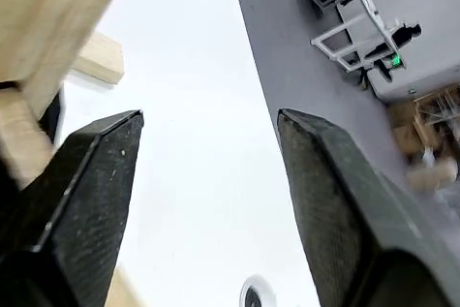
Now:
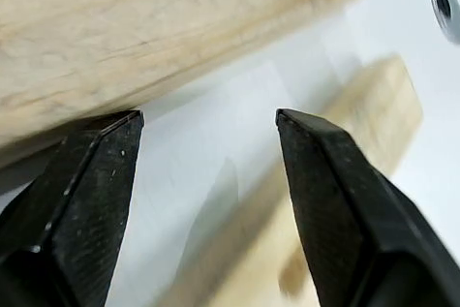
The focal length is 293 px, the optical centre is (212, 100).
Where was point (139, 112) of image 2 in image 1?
on the gripper
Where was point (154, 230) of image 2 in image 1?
out of view
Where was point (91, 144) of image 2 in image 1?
on the gripper
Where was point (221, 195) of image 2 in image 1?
out of view
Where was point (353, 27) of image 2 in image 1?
out of view
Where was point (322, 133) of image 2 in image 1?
on the gripper
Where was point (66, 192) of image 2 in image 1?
on the gripper
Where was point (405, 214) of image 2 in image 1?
on the gripper
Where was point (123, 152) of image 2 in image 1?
on the gripper
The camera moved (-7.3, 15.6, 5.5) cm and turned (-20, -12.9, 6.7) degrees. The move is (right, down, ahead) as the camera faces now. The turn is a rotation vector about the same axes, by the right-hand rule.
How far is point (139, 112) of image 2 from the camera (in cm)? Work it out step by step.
Same point in image 1: it moves with the camera, so can't triangulate
Depth ≈ 9.2 cm
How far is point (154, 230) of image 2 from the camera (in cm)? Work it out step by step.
Same point in image 1: out of view, so can't triangulate
Depth ≈ 10.2 cm
